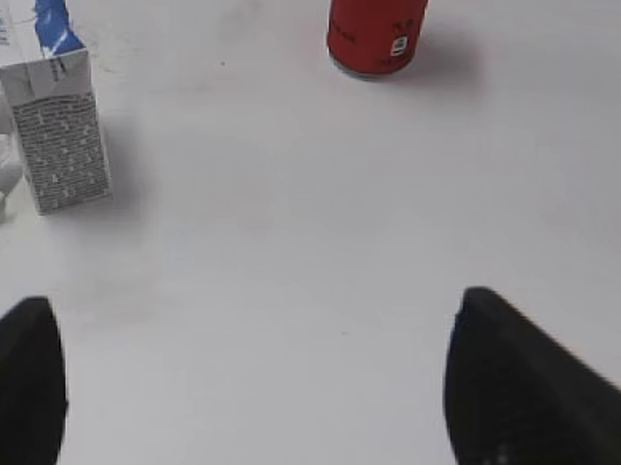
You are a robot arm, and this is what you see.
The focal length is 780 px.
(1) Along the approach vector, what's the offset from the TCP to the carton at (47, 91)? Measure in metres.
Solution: roughly 0.232 metres
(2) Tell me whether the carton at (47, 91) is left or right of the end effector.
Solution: left
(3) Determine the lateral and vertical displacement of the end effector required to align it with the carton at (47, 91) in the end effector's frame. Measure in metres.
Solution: left 0.089 metres; down 0.027 metres
